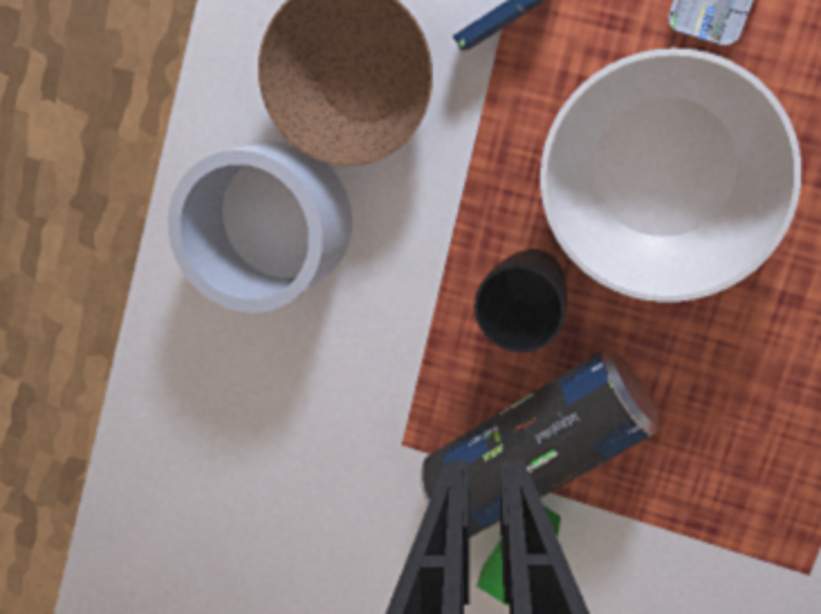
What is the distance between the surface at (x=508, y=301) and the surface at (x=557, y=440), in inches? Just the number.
3.2
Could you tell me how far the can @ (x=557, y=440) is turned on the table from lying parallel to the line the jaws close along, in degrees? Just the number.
35
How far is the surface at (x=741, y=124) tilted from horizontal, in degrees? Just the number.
45
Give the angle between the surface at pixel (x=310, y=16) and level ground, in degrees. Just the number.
58
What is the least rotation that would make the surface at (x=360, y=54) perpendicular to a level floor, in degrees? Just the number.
90
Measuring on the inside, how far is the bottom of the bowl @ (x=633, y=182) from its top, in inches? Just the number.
1.8
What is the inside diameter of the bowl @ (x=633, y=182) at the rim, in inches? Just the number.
4.7
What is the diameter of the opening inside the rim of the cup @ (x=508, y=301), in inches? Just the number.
1.7
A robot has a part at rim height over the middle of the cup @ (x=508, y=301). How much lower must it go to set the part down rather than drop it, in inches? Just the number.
2.4
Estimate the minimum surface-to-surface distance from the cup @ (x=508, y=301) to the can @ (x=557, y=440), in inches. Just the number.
1.2
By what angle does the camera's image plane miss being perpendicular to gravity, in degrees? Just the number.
23
